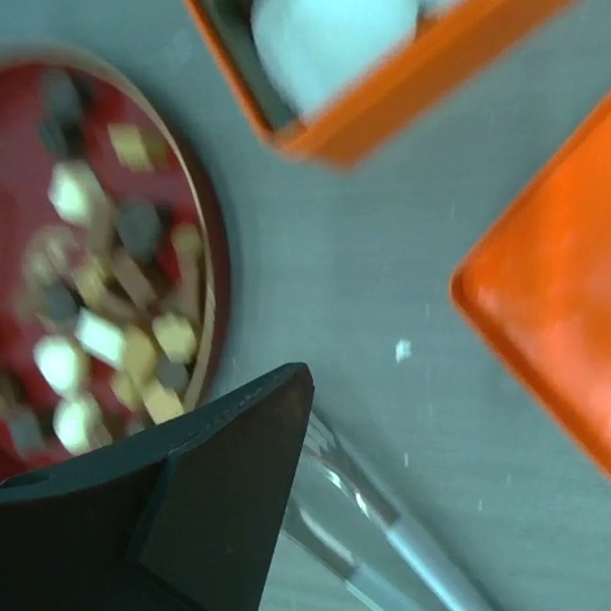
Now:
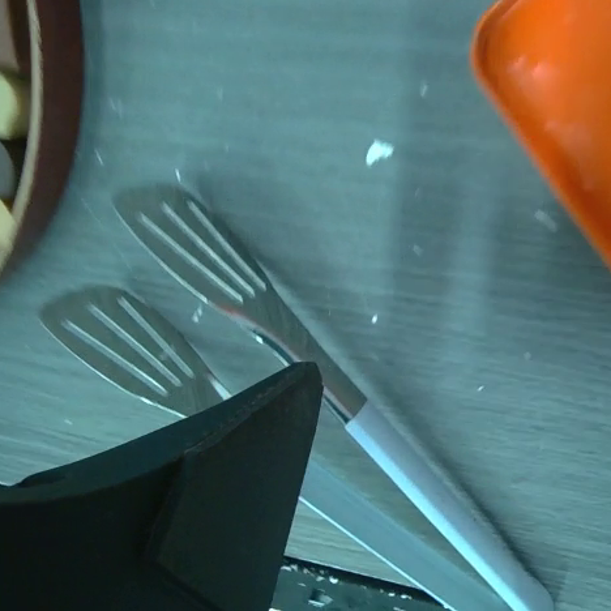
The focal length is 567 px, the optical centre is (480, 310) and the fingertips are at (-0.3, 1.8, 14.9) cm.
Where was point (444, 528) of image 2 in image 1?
[458, 610]
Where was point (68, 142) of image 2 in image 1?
[217, 356]
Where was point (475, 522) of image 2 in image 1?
[483, 609]
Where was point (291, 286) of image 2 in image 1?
[352, 440]
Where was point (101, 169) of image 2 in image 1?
[235, 368]
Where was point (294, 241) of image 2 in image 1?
[353, 409]
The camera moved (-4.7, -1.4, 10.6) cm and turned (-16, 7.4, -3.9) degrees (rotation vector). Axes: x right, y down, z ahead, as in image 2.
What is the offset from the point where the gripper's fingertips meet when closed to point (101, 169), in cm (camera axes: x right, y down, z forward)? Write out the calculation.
Same point in image 1: (235, 368)
Lens distortion: small, but the parallax is too slight for a reliable depth
Depth by eye ≈ 22.5 cm
Right of the camera ≈ -15.2 cm
Down from the camera ≈ -5.7 cm
From the fingertips = (right, down, depth) − fingertips = (-15.2, -5.7, 22.5) − (-0.3, 1.8, 14.9) = (-14.9, -7.5, 7.6) cm
If I closed now, would that point be between the fingertips? no
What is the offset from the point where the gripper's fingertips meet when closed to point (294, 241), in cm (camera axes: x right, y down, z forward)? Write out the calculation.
Same point in image 1: (353, 409)
Lens distortion: small
With the camera's turn undone = (353, 409) rotated by (16, -7.4, 3.9) degrees = (273, 238)
Disparity in x = 273 − 294 = -21 px
Pixels from centre = 273 − 480 = -207 px
Depth = (focal length × move right − pixels from centre × move ahead) ÷ disparity = (567 × (-4.7) − (-207) × 10.6) ÷ (-21) = (-2664.9 − (-2194.2)) ÷ (-21) = -470.7 ÷ (-21) = 22.4 cm
Right of the camera = (x − centre x) × depth ÷ focal length = (294 − 480) × 22.4 ÷ 567 = -7.3 cm
Down from the camera = (y − centre y) × depth ÷ focal length = (241 − 310) × 22.4 ÷ 567 = -2.7 cm
From the fingertips = (right, down, depth) − fingertips = (-7.3, -2.7, 22.4) − (-0.3, 1.8, 14.9) = (-7.0, -4.5, 7.5) cm
If I closed now, would that point be between the fingertips? no
